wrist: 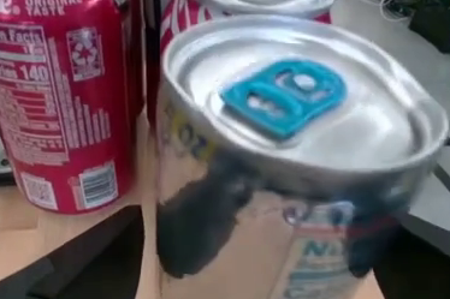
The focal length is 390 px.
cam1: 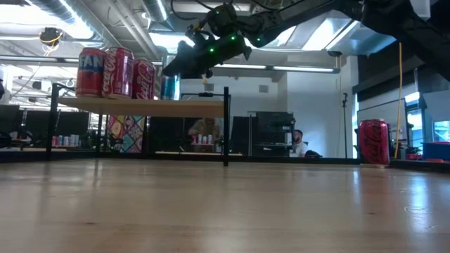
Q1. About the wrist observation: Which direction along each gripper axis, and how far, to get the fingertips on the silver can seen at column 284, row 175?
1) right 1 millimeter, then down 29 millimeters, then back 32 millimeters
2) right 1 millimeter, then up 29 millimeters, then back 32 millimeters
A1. 2

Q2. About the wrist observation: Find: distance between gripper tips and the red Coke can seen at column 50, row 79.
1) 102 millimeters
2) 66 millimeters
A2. 1

